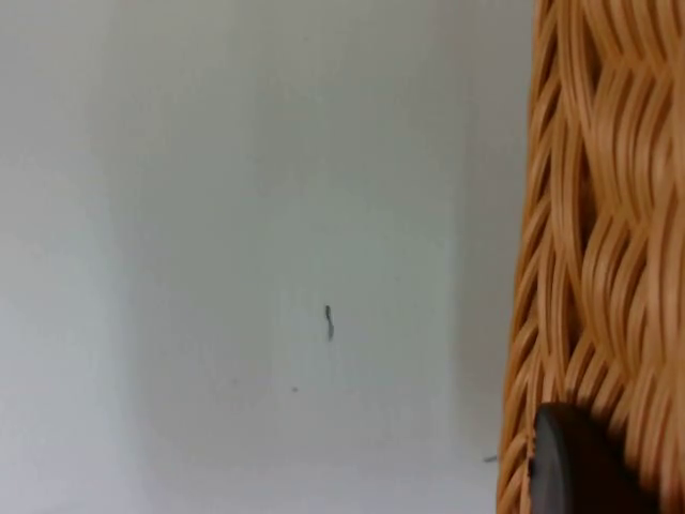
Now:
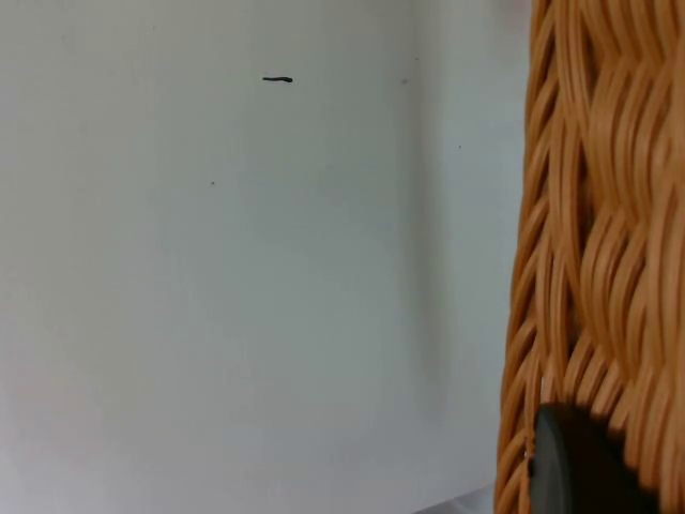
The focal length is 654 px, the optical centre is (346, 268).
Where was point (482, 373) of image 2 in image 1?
out of view
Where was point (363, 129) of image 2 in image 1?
hidden
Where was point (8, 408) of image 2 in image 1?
out of view
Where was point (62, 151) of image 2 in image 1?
out of view
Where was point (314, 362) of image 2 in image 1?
out of view
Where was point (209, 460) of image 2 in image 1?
out of view
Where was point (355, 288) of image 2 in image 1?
out of view
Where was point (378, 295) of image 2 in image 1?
out of view
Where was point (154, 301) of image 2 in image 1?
out of view
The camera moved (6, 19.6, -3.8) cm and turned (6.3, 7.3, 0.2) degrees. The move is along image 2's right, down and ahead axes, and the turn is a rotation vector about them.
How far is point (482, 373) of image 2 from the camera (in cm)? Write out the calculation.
In image 1: out of view, so can't triangulate
Depth by eye ≈ 38.2 cm
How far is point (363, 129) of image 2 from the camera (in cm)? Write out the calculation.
In image 1: hidden, so can't triangulate
Depth by eye ≈ 33.1 cm
